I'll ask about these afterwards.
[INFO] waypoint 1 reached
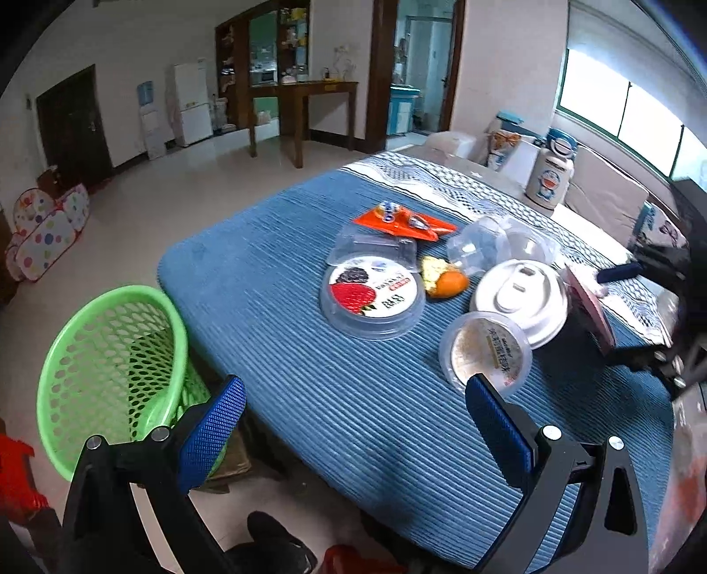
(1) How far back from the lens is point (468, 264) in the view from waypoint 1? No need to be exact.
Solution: 246 mm
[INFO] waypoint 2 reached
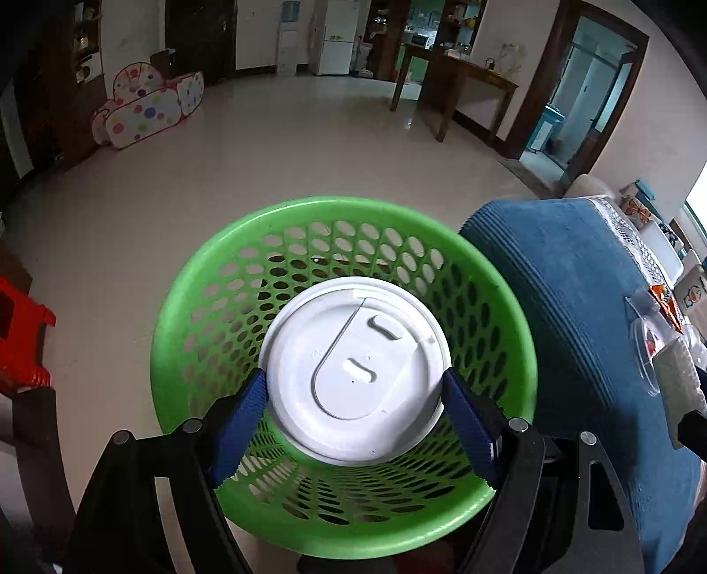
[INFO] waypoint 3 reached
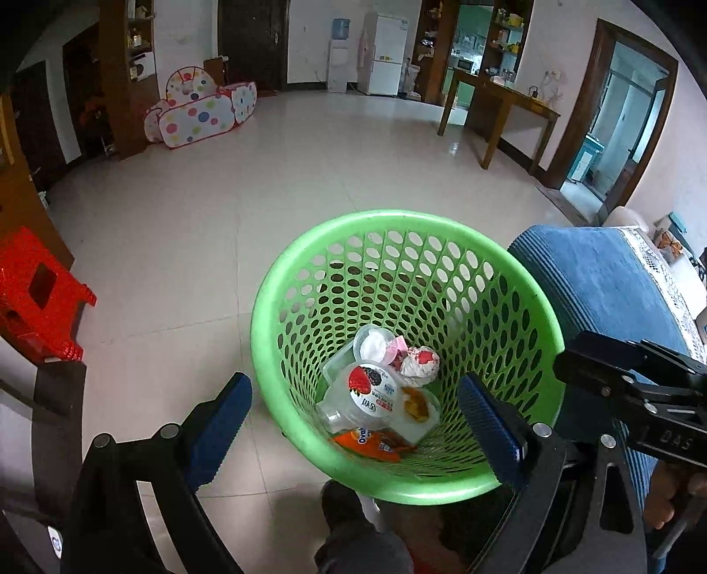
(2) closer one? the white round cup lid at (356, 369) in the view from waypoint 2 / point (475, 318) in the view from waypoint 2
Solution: The white round cup lid at (356, 369) in the view from waypoint 2
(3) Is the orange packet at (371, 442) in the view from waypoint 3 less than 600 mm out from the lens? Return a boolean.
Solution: True
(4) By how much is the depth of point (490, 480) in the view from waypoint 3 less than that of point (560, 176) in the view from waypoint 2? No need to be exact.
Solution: 2226 mm
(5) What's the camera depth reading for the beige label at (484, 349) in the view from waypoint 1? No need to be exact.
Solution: 172 mm
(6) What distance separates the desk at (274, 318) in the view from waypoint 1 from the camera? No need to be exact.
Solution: 226 mm
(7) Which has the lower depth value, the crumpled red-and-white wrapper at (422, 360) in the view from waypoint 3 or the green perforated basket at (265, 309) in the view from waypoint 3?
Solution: The green perforated basket
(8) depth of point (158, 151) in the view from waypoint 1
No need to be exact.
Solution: 2919 mm
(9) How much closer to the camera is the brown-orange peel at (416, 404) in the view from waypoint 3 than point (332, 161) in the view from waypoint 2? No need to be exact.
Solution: 1150 mm
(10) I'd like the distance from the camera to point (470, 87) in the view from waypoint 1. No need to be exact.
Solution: 1456 mm
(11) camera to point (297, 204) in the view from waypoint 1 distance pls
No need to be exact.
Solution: 354 mm
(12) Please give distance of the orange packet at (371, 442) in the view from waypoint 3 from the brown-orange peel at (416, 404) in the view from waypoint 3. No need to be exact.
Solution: 80 mm
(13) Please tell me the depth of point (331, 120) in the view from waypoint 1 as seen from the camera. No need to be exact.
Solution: 2491 mm
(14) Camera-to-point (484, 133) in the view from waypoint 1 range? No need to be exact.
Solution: 1617 mm
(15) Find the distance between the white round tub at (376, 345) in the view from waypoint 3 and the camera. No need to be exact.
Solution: 386 mm
